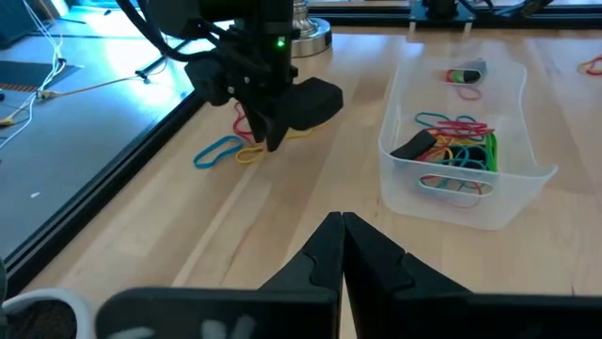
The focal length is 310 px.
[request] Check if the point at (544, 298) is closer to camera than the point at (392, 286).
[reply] Yep
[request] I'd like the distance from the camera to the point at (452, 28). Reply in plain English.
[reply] Seen from the camera, the point at (452, 28) lies at a depth of 628 millimeters.
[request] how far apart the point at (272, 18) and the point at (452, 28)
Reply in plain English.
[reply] A straight line from the point at (272, 18) to the point at (452, 28) would be 511 millimeters long.
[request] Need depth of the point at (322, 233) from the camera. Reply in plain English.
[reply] Measured from the camera, the point at (322, 233) is 86 millimeters away.
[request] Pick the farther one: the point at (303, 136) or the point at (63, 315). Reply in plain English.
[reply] Checking the point at (303, 136) against the point at (63, 315), the farther from the camera turns out to be the point at (303, 136).
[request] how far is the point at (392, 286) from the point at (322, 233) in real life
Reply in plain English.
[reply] The distance separating the point at (322, 233) and the point at (392, 286) is roughly 31 millimeters.
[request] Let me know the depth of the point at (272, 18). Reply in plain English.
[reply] Measured from the camera, the point at (272, 18) is 280 millimeters away.
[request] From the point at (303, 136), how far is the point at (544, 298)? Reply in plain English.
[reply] The 3D distance between the point at (303, 136) and the point at (544, 298) comes to 397 millimeters.
